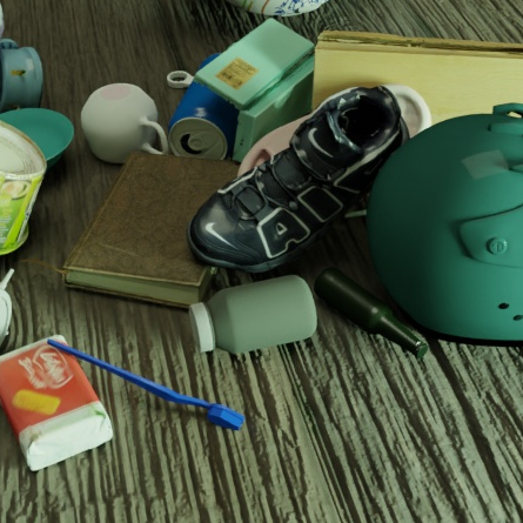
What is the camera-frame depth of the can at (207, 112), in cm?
126.5
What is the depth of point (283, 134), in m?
1.106
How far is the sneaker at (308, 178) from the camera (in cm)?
101.8
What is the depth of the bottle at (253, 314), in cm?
98.7
